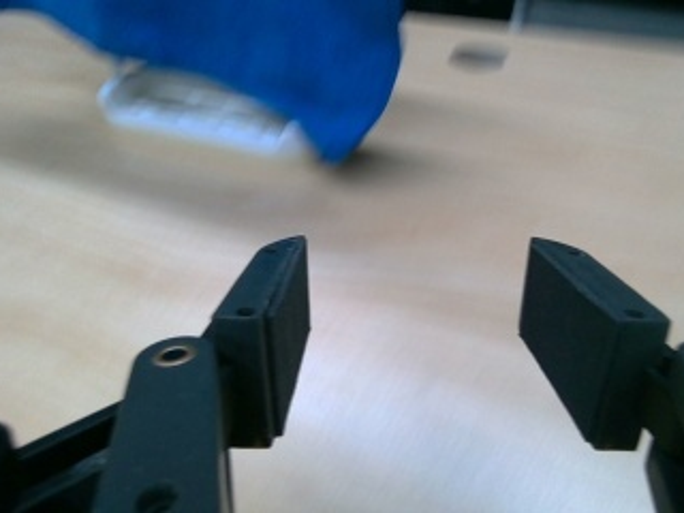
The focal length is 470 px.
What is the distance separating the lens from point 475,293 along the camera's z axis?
205 mm

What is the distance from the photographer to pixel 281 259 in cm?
9.2

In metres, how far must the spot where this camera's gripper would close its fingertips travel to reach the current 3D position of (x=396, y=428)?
0.075

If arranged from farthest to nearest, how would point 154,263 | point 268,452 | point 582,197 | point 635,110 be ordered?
point 635,110 > point 582,197 > point 154,263 > point 268,452

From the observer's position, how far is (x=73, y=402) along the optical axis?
17.7 centimetres

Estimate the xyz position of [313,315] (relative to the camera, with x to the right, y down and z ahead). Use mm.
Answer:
(-12, 26, 204)

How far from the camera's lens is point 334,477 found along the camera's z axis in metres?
0.153

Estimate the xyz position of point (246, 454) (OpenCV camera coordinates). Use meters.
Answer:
(-0.032, 0.067, 0.161)

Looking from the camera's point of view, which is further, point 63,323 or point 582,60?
point 582,60

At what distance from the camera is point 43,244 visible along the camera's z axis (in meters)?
0.244

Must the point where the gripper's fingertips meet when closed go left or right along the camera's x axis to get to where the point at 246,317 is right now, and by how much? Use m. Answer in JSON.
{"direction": "left", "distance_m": 0.032}

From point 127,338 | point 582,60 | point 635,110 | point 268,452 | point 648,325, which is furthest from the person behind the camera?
point 582,60

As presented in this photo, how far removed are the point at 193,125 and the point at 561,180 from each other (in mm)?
223

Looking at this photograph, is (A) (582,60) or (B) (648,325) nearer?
(B) (648,325)

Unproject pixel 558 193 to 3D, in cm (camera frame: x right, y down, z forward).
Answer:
(12.4, -3.6, 25.5)

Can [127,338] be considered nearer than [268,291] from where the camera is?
No

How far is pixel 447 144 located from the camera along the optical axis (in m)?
0.298

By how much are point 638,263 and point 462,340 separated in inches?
4.00

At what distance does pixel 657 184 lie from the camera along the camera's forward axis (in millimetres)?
258

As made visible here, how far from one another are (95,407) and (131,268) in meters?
0.073

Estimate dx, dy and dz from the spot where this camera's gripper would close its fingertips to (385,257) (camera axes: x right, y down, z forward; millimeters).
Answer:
(4, -6, 114)

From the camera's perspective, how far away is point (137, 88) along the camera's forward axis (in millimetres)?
330

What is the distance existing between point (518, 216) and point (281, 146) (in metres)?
0.138

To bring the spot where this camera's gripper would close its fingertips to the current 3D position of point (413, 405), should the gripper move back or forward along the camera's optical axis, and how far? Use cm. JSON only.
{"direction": "forward", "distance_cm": 5.8}

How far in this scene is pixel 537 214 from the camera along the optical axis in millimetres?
243

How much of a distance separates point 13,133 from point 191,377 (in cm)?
35.1

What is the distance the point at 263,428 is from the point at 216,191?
0.214m
